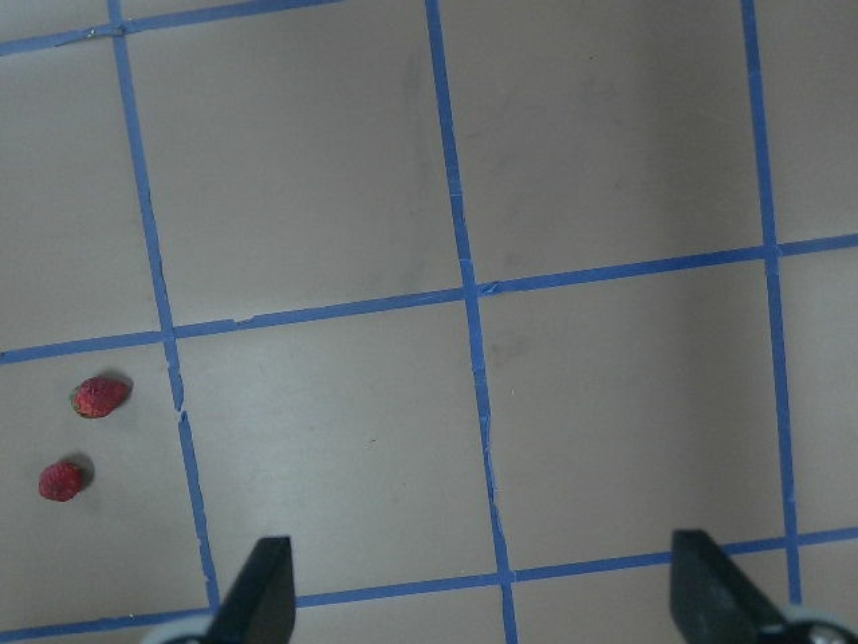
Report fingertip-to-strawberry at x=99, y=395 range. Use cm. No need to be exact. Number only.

42

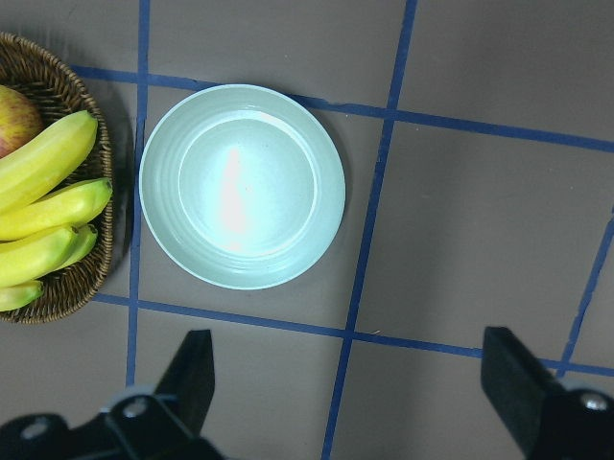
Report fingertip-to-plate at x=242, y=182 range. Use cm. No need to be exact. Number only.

31

